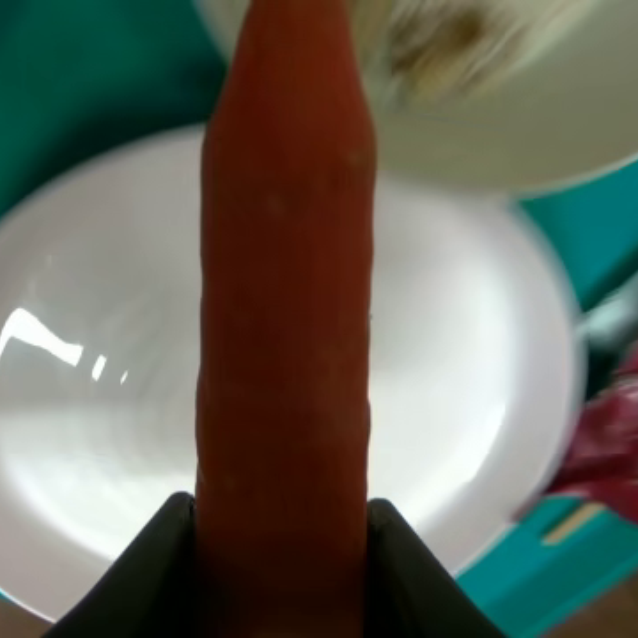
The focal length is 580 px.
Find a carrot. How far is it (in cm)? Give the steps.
Pixel: (291, 142)
Edges: (202, 315), (367, 319)
Span in pixels = sqrt((367 - 202)^2 + (319 - 315)^2) = 165 px
Actual span: about 2.1 cm
Distance from the camera = focal length * actual span / span in pixels = 580 * 2.1 / 165 = 7.4 cm
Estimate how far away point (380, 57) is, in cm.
12.5
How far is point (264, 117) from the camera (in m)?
0.069
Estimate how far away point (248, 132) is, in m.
0.069
